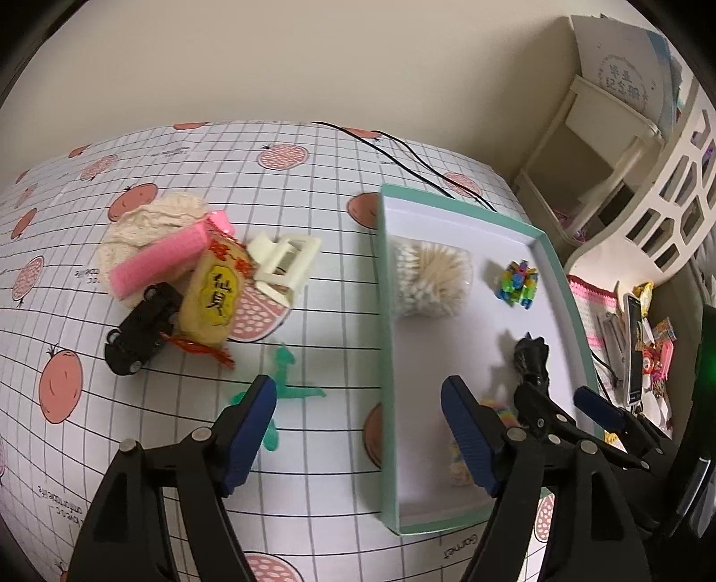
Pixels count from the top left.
<question>Could you check which is nearer to the camera, the point at <478, 426> or the point at <250, 293>?</question>
<answer>point at <478, 426></answer>
<question>Could you check which is nearer to the camera, the table at <313, 187> or the cloth at <152, 221>?</question>
<answer>cloth</answer>
<question>Could you check which is nearer to the camera, the point at <407, 190> or the point at <182, 395>?</question>
<answer>point at <182, 395></answer>
<question>Could you check which is nearer to the camera, the point at <377, 305> or the point at <539, 250>?</question>
<answer>point at <377, 305></answer>
<question>distance camera the point at <394, 177>
I need it in centimetres. Leave out the unit.</question>
<answer>32.6</answer>
<question>how far the table at <313, 187> from the cloth at <152, 221>
I need it in centimetres. Leave out the unit.</question>
<answer>17.3</answer>
